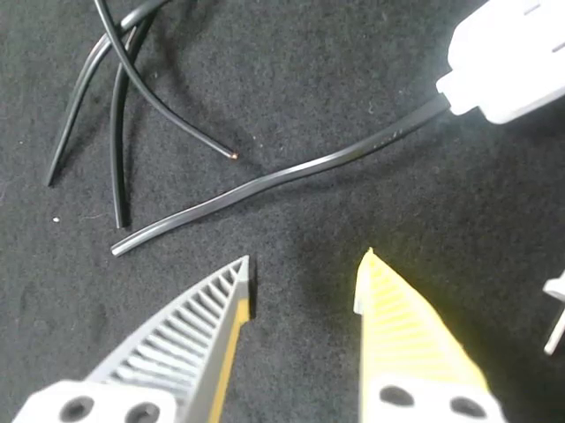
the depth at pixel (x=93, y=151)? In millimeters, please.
Roughly 173 millimetres.

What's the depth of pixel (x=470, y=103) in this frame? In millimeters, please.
Roughly 111 millimetres.

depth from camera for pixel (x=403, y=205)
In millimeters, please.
Roughly 129 millimetres.

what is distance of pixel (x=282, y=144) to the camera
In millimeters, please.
Roughly 144 millimetres.

